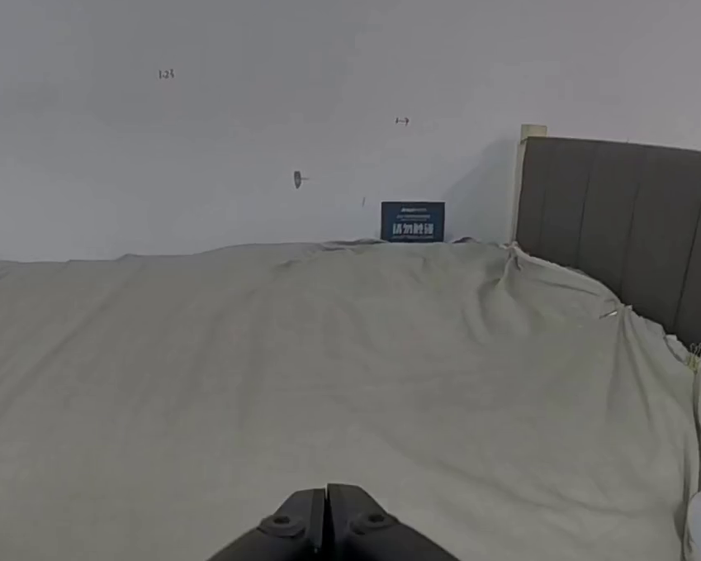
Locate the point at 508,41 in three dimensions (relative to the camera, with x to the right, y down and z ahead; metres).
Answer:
(0.438, -0.658, 1.146)

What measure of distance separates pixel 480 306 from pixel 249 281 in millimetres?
438

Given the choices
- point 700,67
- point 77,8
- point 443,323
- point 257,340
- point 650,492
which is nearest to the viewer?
point 650,492

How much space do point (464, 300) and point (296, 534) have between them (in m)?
0.741

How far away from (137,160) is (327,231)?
0.541 metres

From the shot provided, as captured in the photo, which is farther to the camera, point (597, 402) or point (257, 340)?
point (257, 340)

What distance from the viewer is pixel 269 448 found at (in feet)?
1.420

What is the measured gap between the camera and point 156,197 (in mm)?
1155

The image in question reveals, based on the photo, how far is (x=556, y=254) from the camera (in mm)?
976

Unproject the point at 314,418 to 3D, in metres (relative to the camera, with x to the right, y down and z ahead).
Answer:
(-0.038, 0.145, 0.479)

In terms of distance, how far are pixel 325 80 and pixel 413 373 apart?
2.786ft

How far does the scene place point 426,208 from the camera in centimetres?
126.1

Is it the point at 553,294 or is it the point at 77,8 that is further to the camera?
the point at 77,8

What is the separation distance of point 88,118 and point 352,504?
4.213 ft

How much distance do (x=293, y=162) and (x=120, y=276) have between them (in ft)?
1.706

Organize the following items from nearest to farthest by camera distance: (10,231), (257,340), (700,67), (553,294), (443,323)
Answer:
(257,340)
(443,323)
(553,294)
(10,231)
(700,67)

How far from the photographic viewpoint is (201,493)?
368mm

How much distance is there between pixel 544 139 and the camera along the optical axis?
1046mm

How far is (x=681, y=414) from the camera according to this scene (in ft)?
1.411

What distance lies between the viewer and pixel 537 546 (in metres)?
0.315

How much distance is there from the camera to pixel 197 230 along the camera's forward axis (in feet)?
3.923

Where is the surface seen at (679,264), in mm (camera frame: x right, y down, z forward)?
(494, -25, 596)
